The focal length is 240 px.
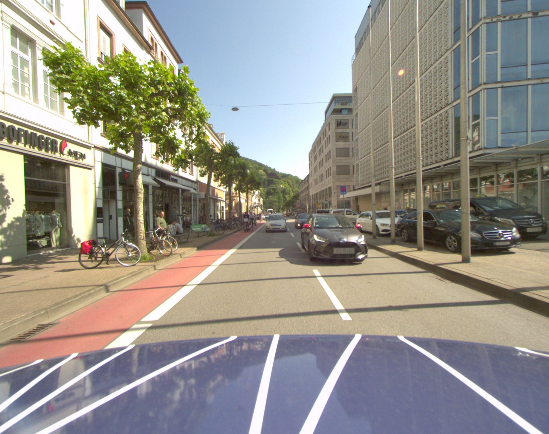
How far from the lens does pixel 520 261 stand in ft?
22.2

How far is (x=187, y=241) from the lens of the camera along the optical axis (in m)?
15.2

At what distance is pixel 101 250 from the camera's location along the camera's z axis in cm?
722

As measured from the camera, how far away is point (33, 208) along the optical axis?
39.0 ft

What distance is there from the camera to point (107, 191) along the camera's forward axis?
43.9 feet

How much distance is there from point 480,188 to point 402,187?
34.7ft

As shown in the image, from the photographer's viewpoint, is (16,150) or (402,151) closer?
(16,150)

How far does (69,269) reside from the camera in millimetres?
7832

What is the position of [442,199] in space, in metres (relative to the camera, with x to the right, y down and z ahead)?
(14.62, -1.49, 20.83)

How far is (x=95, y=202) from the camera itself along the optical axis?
12524 millimetres

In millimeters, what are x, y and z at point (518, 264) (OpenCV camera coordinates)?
(6678, 1291, 6532)

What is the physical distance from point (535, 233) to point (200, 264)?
12.5 metres

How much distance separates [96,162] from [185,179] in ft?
40.1

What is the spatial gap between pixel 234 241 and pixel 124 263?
22.3ft

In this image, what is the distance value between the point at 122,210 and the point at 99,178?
2349mm

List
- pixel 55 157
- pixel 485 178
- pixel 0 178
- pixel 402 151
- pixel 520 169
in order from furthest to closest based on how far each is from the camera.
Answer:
pixel 402 151 > pixel 485 178 > pixel 520 169 > pixel 55 157 > pixel 0 178

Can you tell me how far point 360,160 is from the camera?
38450mm

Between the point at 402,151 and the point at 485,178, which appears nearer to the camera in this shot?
the point at 485,178

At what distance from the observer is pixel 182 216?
22.4 metres

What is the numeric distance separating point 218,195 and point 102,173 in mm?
22161

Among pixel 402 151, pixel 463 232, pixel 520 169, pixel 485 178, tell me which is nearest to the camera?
pixel 463 232

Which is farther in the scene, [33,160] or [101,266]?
[33,160]

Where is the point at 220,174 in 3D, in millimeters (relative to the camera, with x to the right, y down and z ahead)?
(-5760, -4560, 25871)
